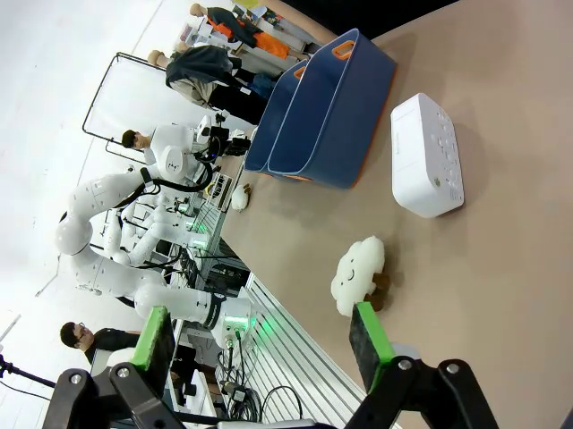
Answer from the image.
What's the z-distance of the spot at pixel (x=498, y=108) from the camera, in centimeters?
29.7 cm, roughly.
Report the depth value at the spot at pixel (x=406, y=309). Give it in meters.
It's about 0.344 m away.
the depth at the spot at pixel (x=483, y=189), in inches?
Depth: 11.7 in.
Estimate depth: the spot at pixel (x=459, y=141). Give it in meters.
It's roughly 0.344 m from the lens.
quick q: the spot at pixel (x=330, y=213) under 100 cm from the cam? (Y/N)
Y.
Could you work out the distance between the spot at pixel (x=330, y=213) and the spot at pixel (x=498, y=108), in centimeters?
approx 33.3 cm
